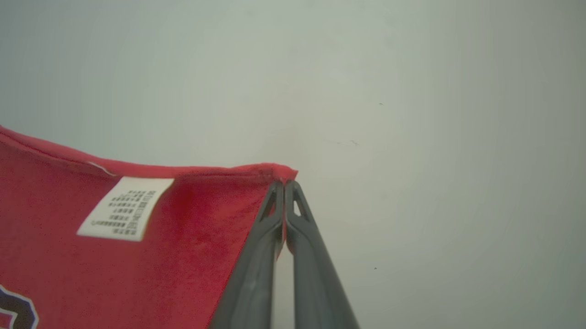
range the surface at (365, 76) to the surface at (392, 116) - 0.111 m.
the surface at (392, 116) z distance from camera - 0.529 m.
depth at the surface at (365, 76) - 0.515 m.
